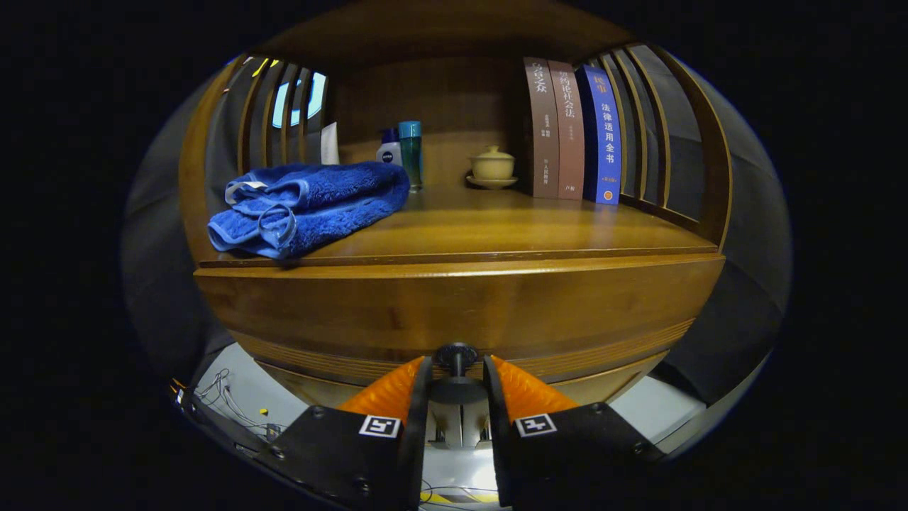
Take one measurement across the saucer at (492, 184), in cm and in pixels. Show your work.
Real size ~ 6.9 cm
Edge pixels: (469, 182), (513, 183)
Size in the image = sqrt((513 - 469)**2 + (183 - 182)**2) = 44 px
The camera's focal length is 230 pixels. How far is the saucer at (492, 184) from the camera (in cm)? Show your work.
Depth = focal length * real size / size in the image = 230 * 6.9 / 44 = 36.1 cm
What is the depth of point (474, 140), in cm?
38.7
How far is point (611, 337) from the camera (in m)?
0.13
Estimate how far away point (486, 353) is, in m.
0.13
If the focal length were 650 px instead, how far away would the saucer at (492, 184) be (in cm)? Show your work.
Depth = focal length * real size / size in the image = 650 * 6.9 / 44 = 101.9 cm
